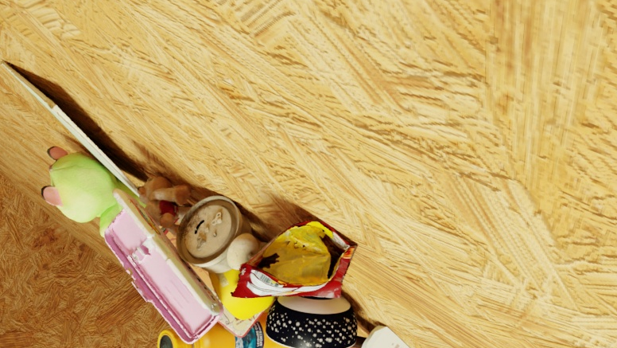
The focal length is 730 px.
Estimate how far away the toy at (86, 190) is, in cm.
123.8
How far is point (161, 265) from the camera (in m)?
0.91
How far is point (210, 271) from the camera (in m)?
1.10
